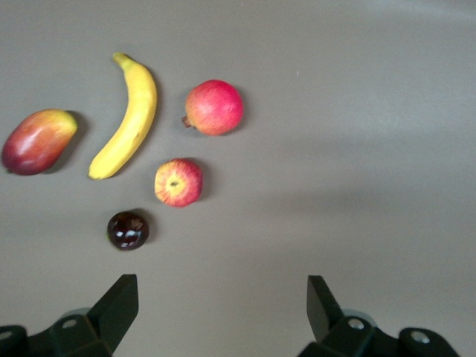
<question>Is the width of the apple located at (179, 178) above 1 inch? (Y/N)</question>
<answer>Y</answer>
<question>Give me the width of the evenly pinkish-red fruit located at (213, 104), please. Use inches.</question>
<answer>3.0</answer>
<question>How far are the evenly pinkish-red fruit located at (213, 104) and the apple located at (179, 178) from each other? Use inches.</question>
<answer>4.3</answer>
